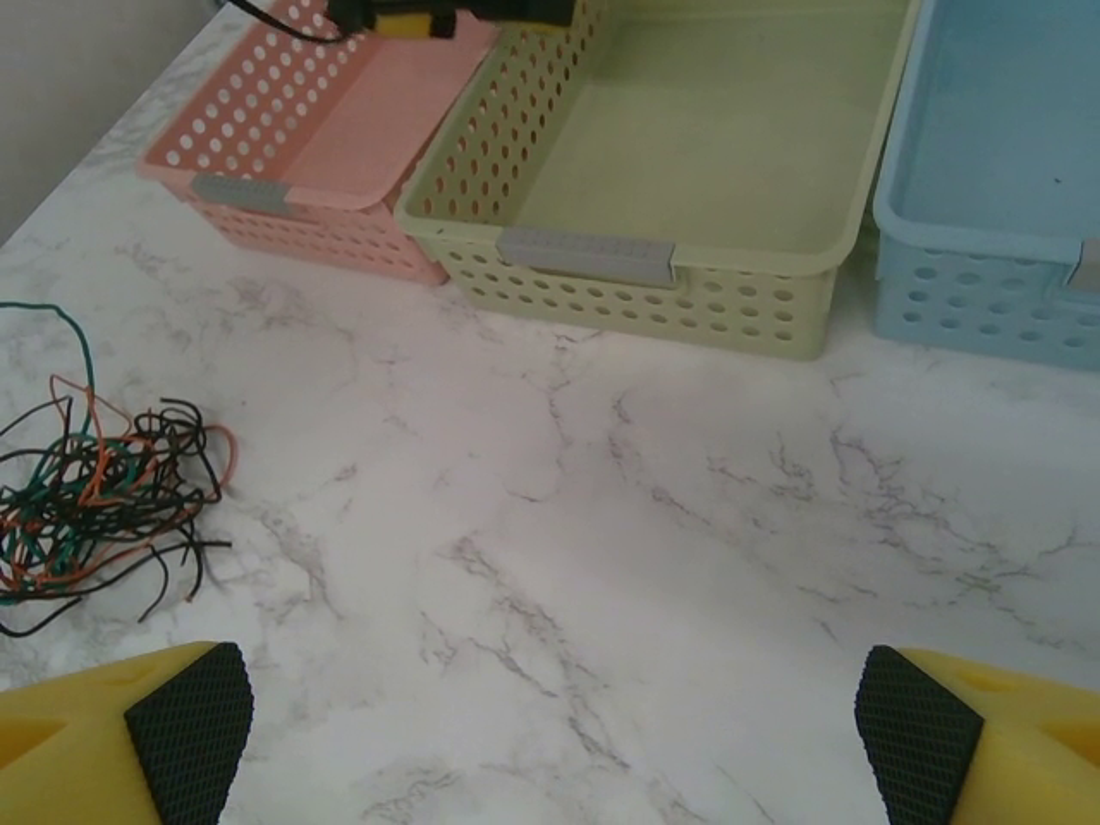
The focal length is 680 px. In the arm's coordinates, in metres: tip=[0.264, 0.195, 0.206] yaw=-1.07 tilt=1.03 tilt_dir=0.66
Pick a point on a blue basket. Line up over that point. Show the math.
Blue basket: at (987, 198)
Spot straight below the gripper: (693, 777)
Offset right in the image ≈ 0.172 m
Offset up in the image ≈ 0.249 m
Image right, in the arm's axes = (cos(yaw), sin(yaw)) = (cos(-1.07), sin(-1.07)) = (0.480, -0.877)
Image up, in the arm's axes = (-sin(yaw), cos(yaw)) = (0.877, 0.480)
Move = offset right × image right + offset up × image up = 0.172 × (0.480, -0.877) + 0.249 × (0.877, 0.480) = (0.301, -0.031) m
Target = tip + move = (0.264, 0.195) + (0.301, -0.031) = (0.565, 0.164) m
Distance to move = √(0.301² + (-0.031)²) = 0.303 m
Lined up before the move (within 0.02 m)? 0.303 ≥ 0.02, so no
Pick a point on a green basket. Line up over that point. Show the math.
Green basket: at (655, 171)
Spot straight below the gripper: (693, 777)
Offset right in the image ≈ 0.014 m, ignoring height (the point only appears left of the landing spot because of the viewpoint)
Offset up in the image ≈ 0.321 m
Image right, in the arm's axes = (cos(yaw), sin(yaw)) = (cos(-1.07), sin(-1.07)) = (0.480, -0.877)
Image up, in the arm's axes = (-sin(yaw), cos(yaw)) = (0.877, 0.480)
Move = offset right × image right + offset up × image up = 0.014 × (0.480, -0.877) + 0.321 × (0.877, 0.480) = (0.288, 0.142) m
Target = tip + move = (0.264, 0.195) + (0.288, 0.142) = (0.552, 0.337) m
Distance to move = √(0.288² + 0.142²) = 0.321 m
Lined up before the move (within 0.02 m)? 0.321 ≥ 0.02, so no
